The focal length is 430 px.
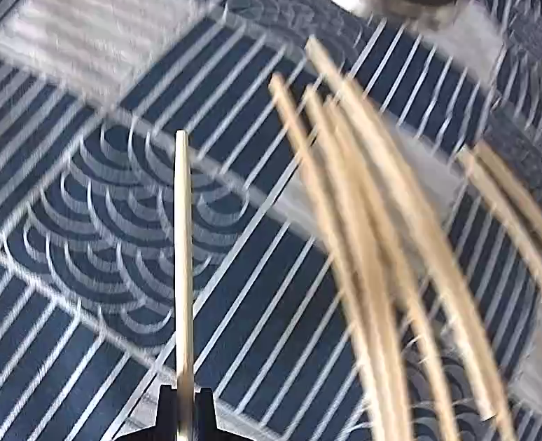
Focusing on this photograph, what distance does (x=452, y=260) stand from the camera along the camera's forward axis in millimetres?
192

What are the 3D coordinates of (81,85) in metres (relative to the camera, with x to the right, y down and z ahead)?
(-0.078, -0.061, 0.168)

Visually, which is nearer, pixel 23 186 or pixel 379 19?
pixel 23 186

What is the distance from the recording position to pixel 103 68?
6.85 inches

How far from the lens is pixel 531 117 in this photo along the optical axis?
25.2 centimetres

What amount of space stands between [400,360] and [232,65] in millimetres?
148

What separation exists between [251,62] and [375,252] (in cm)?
10.2

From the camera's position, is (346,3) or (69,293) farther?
(346,3)

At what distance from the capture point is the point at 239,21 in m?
0.202

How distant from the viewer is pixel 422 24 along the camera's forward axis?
244mm

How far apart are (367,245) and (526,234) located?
11.2 cm

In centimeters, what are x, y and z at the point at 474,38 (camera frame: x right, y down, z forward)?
(14.6, -13.0, 25.9)

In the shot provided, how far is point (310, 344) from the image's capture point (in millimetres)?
161

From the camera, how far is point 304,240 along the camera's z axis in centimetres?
17.3

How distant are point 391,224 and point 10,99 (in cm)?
17.4

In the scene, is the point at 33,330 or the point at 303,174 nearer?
the point at 33,330

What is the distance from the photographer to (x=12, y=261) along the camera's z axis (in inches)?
5.46

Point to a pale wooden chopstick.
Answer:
(183,259)
